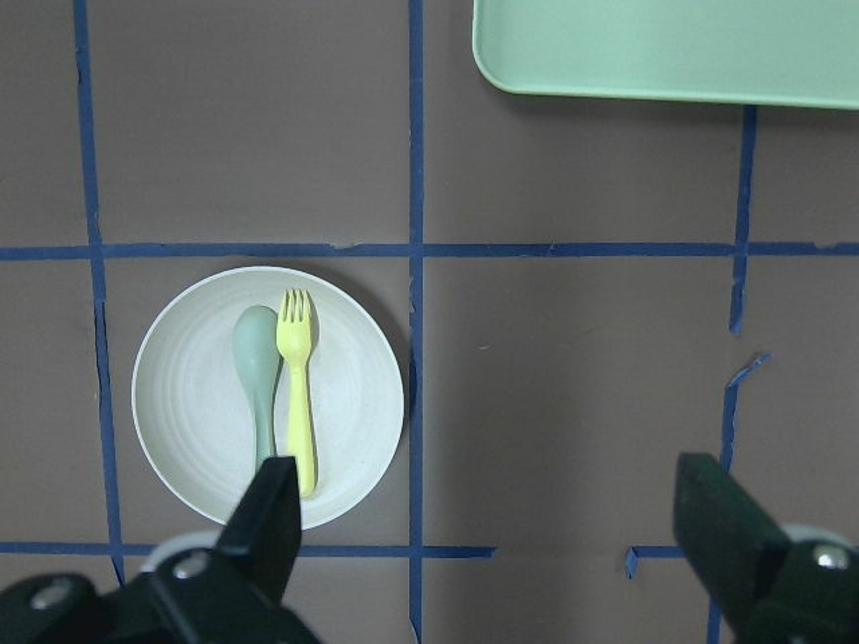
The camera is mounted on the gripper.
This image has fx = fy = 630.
Wrist image vertical direction from the gripper's centerline for the tray located at (761, 52)	up
the plate located at (189, 403) forward offset from the jaw tips along the approach axis	29.8 cm
fingers to the tray located at (761, 52) forward along the gripper's pointing direction	32.5 cm
lateral gap from the fingertips to the tray located at (761, 52)	right: 20.7 cm
